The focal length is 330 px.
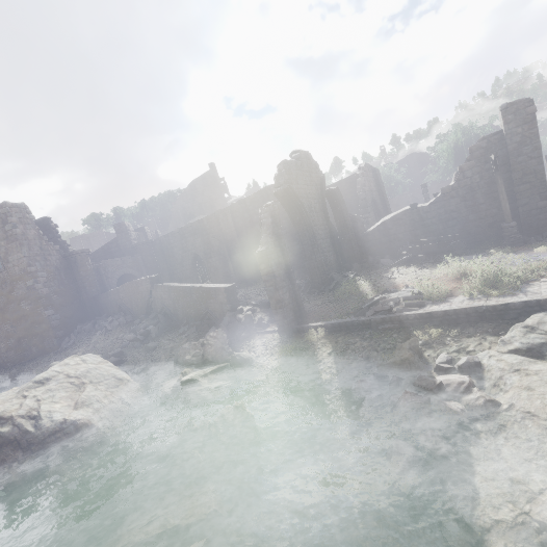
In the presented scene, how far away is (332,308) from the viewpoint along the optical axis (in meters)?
15.2

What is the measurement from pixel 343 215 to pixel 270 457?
17156 mm

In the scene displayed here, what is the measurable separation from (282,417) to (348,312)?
19.2 feet

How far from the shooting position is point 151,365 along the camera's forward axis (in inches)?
640

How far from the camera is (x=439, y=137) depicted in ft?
158

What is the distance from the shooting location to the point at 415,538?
18.7ft

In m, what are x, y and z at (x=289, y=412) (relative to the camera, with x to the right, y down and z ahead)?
(0.47, 4.26, 9.97)

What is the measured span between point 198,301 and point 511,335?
14.2 metres

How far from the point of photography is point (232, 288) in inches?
696

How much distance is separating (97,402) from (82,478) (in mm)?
2629

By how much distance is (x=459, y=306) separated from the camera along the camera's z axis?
10.7 metres

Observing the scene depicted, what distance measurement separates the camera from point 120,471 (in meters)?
10.3

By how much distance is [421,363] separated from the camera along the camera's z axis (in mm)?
9293

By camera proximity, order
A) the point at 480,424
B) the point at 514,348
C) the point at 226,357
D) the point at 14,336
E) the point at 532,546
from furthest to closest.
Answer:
the point at 14,336 → the point at 226,357 → the point at 514,348 → the point at 480,424 → the point at 532,546

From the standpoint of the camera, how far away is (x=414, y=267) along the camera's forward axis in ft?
59.2

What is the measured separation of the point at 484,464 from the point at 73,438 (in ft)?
37.0

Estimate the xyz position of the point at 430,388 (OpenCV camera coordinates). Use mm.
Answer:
(3706, 2754, 7972)

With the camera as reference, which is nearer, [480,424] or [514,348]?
[480,424]

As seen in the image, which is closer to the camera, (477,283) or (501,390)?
(501,390)

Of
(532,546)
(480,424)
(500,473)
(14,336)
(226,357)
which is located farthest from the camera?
(14,336)

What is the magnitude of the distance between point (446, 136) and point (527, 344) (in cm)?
4721

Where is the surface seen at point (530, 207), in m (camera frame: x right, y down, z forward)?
(13.50, -3.42, 18.47)

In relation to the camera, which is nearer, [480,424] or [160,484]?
[480,424]
